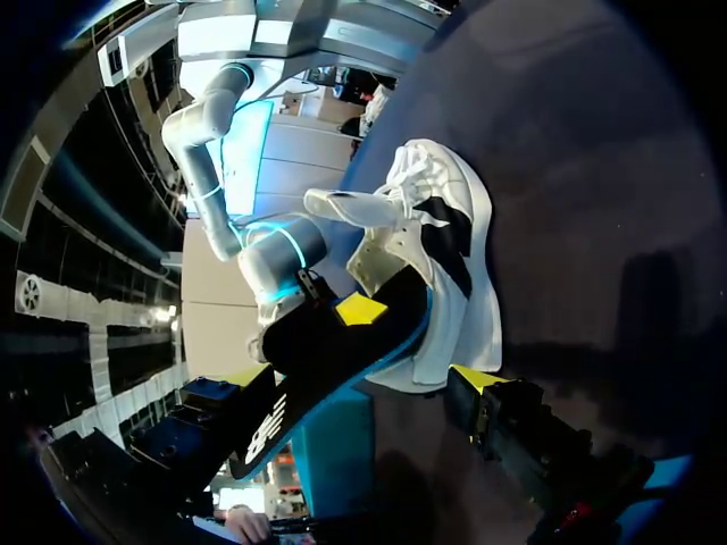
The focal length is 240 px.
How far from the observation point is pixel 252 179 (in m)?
1.77

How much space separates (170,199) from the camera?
14.247 ft

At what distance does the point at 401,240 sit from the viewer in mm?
190

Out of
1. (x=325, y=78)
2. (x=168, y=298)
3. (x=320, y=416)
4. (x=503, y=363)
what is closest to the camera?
(x=503, y=363)

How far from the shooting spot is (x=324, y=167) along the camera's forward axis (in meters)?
2.51

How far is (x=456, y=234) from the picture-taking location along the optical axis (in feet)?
0.64

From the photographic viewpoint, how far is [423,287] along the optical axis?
190mm

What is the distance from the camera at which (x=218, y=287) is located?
6.519 ft

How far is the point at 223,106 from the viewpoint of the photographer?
1.266ft

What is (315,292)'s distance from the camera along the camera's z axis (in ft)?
0.86

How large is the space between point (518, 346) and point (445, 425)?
0.14m

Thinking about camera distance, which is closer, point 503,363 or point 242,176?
point 503,363

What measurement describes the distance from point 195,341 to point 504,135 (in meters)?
2.58

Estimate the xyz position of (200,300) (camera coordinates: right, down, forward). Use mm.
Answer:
(-1537, 212, 1922)

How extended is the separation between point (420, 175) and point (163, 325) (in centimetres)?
687.0

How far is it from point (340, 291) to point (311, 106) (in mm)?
3084

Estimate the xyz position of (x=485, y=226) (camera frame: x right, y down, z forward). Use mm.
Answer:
(119, -49, 204)

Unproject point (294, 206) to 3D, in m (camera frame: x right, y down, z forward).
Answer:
(-0.666, -0.723, 2.269)

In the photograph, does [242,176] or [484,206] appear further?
[242,176]

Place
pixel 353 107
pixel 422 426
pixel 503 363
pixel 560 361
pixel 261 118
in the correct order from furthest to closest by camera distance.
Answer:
pixel 353 107, pixel 261 118, pixel 422 426, pixel 503 363, pixel 560 361

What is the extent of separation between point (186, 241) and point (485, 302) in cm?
246.2

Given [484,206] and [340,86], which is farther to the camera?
[340,86]

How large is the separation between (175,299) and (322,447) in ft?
21.43
